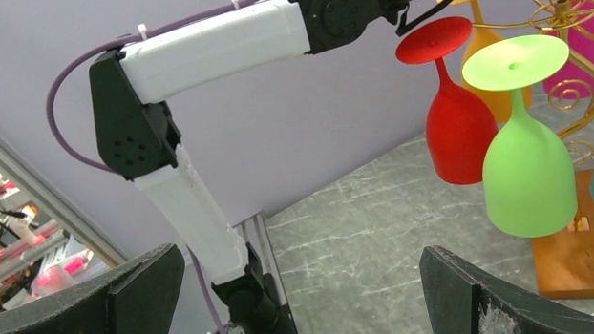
how far is the red disc located at (432, 42) away from the gripper tips The fingertips are 0.324 m from the red disc located at (432, 42).
